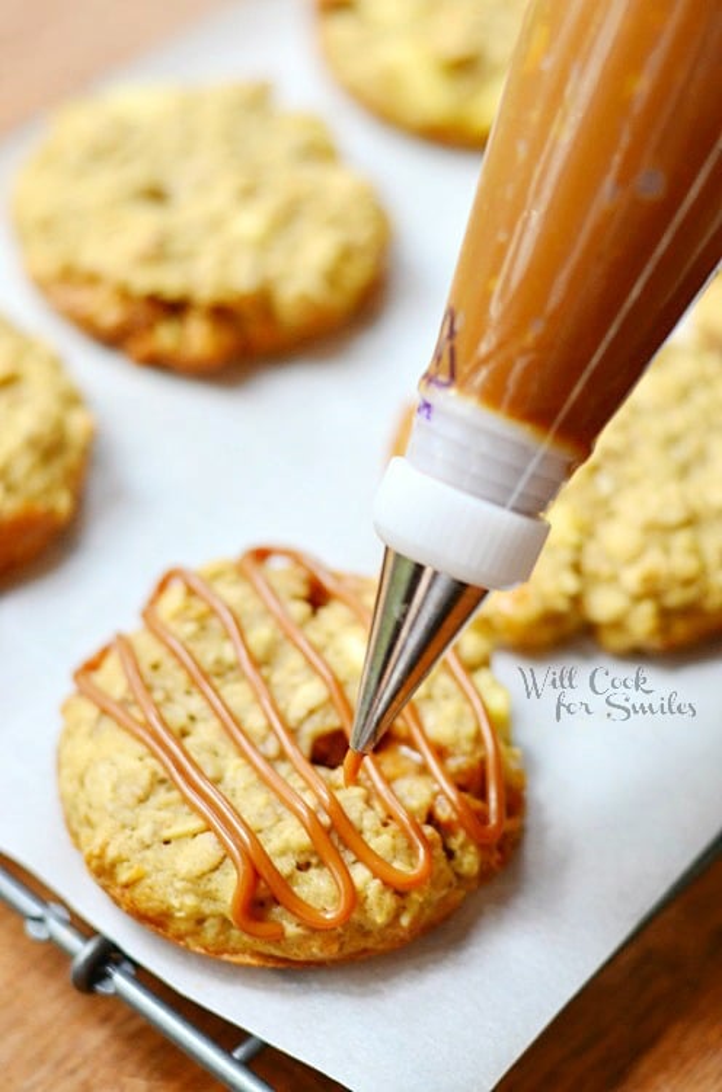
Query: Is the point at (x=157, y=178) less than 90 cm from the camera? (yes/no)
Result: yes
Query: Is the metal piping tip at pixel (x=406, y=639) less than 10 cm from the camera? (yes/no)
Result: no
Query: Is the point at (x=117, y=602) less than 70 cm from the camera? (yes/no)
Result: yes
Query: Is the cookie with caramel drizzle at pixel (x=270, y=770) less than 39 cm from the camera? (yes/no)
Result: yes
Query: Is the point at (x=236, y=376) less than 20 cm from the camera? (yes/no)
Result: no
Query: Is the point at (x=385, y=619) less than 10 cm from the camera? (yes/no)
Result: no
